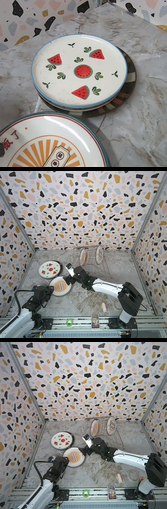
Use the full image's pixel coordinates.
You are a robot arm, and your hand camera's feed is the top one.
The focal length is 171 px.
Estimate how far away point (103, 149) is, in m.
0.272
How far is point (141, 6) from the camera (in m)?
0.569
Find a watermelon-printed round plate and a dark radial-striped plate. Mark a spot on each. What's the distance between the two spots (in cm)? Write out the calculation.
Watermelon-printed round plate: pixel (79, 70), depth ≈ 37.5 cm
Dark radial-striped plate: pixel (131, 79), depth ≈ 36.5 cm
Offset in the image plane ≈ 11.2 cm
Depth offset = 37.5 - 36.5 = 1.0 cm
Distance = √(offset in the image plane² + depth offset²) = √(11.2² + 1.0²) = 11.2 cm
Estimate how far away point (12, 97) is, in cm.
37.8
